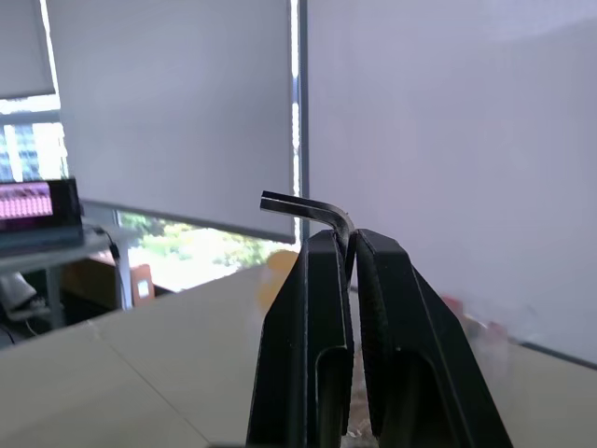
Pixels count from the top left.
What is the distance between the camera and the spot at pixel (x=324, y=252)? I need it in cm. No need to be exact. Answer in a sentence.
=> From the lens, the spot at pixel (x=324, y=252) is about 8 centimetres away.
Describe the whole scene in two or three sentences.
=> A black two-fingered gripper holds a bent metal hex key above a pale surface. Behind it, large grey blinds cover most of the windows, with bright daylight and greenery showing below one of them. On the left, a screen sits on a table in the blurry background.
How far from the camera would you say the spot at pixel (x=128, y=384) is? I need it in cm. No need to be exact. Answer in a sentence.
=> In camera coordinates, the spot at pixel (x=128, y=384) has a depth of 47 centimetres.
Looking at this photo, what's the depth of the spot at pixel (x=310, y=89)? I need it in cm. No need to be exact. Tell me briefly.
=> The depth at the spot at pixel (x=310, y=89) is 88 centimetres.
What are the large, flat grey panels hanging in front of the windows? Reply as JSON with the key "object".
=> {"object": "window blinds"}
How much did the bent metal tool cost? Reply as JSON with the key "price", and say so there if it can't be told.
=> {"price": "can't tell from the photo"}
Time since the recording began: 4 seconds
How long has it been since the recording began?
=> 4 seconds
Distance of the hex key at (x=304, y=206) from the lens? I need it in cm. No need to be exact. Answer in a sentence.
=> The hex key at (x=304, y=206) is at a depth of 10 centimetres.
